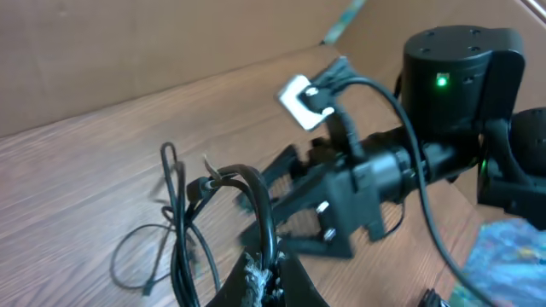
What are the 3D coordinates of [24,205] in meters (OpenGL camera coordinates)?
(-0.394, -0.081, -0.433)

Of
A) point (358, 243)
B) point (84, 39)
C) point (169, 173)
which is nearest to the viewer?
point (84, 39)

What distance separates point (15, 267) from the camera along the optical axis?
39.5 cm

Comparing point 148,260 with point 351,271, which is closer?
point 148,260

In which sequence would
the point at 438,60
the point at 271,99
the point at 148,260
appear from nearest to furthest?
the point at 438,60 < the point at 148,260 < the point at 271,99

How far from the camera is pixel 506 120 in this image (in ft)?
0.641

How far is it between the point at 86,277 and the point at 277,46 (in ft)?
2.328

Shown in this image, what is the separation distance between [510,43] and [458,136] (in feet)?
0.233

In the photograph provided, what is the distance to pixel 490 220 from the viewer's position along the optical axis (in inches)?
36.04

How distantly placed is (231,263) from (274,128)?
35.0cm

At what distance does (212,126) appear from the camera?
64.8 cm

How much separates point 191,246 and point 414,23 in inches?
33.75

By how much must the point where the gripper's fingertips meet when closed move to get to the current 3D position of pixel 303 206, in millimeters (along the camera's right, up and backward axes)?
(21, -2, -93)

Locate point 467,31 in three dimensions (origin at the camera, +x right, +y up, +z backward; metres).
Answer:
(0.139, 0.088, -0.197)

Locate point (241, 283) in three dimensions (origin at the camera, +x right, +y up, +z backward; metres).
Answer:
(-0.007, -0.029, -0.062)

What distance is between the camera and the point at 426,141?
22.4cm

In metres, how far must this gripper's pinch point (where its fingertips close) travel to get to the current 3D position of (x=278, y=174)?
0.166

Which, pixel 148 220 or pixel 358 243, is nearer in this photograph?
pixel 148 220

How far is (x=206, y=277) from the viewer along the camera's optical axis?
0.489 metres

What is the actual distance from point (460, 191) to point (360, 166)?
0.940m

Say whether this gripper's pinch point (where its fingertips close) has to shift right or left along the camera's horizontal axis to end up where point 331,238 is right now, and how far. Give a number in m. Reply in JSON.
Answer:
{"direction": "right", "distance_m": 0.041}

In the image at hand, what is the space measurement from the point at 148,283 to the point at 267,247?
45.5 cm

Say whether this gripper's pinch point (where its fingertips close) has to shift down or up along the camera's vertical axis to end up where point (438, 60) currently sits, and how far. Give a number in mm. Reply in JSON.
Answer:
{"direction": "up", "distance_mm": 95}

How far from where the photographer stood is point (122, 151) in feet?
1.756

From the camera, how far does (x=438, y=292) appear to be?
26.97 inches

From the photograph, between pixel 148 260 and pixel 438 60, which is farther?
pixel 148 260

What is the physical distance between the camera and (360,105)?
0.929m
